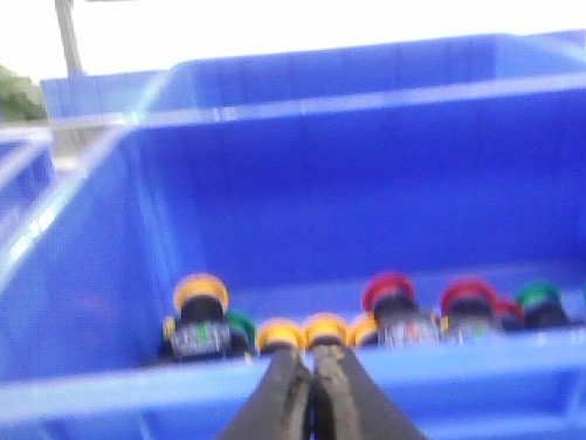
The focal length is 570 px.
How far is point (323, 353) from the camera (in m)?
0.113
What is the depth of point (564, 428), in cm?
18.7
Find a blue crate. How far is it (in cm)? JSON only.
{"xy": [260, 78], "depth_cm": 74.6}
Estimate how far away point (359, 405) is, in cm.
8.9
